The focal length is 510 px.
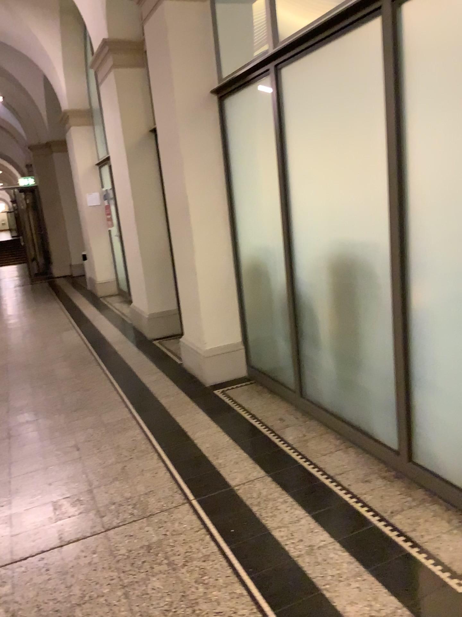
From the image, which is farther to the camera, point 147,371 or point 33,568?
point 147,371

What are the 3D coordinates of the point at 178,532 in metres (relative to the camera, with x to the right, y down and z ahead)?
(-0.23, 1.02, 2.26)

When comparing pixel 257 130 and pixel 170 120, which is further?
pixel 170 120

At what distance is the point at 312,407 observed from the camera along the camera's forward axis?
334 centimetres

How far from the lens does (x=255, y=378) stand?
161 inches

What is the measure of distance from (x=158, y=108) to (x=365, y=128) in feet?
6.82

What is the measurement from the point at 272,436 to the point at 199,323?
4.07ft

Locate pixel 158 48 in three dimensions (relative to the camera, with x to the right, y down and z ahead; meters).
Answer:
(-0.51, -1.83, 3.70)

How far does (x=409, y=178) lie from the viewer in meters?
2.18

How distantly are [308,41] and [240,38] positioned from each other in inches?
51.6

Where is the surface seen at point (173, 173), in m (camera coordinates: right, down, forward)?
(-0.44, -0.98, 3.94)

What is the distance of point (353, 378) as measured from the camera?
282cm

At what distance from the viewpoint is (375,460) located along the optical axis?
2.68m

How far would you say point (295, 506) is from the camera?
2359 millimetres

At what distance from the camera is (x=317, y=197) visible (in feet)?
9.41

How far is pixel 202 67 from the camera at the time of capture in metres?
3.69

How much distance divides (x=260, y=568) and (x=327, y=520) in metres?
0.40

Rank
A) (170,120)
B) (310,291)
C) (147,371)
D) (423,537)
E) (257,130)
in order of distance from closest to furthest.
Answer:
1. (423,537)
2. (310,291)
3. (257,130)
4. (170,120)
5. (147,371)

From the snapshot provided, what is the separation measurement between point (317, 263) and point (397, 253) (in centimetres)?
74

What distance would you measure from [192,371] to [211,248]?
1004 millimetres

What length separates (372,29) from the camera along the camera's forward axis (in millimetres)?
2225

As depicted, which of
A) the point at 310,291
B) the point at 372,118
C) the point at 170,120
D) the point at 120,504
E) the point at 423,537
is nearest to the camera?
the point at 423,537

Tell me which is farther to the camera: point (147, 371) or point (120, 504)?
point (147, 371)
